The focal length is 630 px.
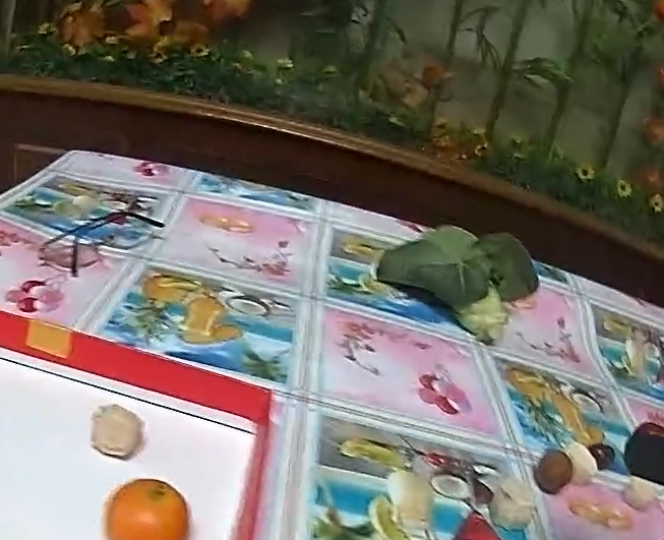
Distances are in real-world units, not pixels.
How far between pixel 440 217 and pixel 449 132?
197 mm

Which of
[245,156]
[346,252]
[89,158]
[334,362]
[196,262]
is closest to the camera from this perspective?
[334,362]

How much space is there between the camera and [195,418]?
311mm

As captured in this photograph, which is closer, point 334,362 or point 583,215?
point 334,362

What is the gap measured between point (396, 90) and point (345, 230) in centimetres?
83.8

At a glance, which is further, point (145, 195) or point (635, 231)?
point (635, 231)

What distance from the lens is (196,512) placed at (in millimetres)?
252

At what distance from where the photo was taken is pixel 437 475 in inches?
13.06

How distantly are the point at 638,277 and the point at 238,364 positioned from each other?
4.268 ft

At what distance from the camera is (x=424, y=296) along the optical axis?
57.5cm

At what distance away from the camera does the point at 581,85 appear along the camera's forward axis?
4.513 ft

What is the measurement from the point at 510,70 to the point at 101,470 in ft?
4.414

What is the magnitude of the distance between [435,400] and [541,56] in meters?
1.193

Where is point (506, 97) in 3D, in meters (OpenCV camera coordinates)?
(0.405, -0.413, 1.386)

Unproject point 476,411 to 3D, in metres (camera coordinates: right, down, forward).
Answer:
(0.099, 0.092, 0.409)

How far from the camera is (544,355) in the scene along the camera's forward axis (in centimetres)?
53.9

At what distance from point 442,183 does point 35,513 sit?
1.210 m

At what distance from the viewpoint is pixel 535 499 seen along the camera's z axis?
30.7 cm

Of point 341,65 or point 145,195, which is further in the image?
point 341,65

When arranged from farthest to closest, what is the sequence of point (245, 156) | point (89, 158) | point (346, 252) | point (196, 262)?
point (245, 156)
point (89, 158)
point (346, 252)
point (196, 262)

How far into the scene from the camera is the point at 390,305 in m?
0.532

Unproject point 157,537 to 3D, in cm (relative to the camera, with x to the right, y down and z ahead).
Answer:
(-6.4, 9.7, 20.8)

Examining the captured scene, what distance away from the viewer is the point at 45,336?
301 mm
